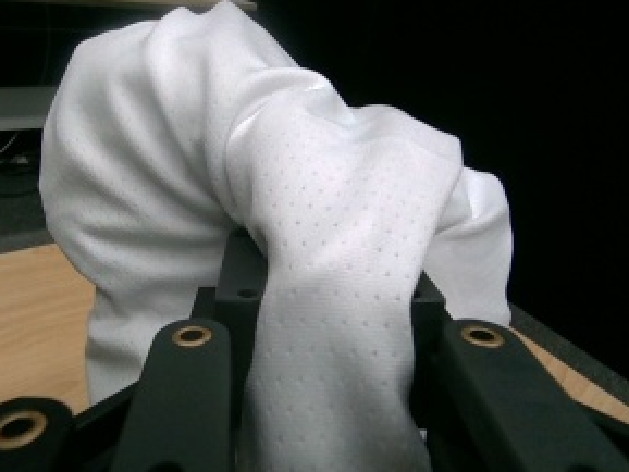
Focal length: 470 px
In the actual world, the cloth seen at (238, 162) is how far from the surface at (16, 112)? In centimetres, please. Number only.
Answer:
182.3
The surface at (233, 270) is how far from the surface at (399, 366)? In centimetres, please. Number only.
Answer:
3.5
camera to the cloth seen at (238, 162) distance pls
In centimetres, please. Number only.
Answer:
9.4
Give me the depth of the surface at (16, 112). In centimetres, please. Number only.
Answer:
154.3
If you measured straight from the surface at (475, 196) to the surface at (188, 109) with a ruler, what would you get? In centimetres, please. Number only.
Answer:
7.2
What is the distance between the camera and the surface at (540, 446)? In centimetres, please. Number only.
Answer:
5.6
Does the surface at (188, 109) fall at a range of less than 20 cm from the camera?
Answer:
Yes
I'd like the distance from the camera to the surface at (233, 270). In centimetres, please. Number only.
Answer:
9.0
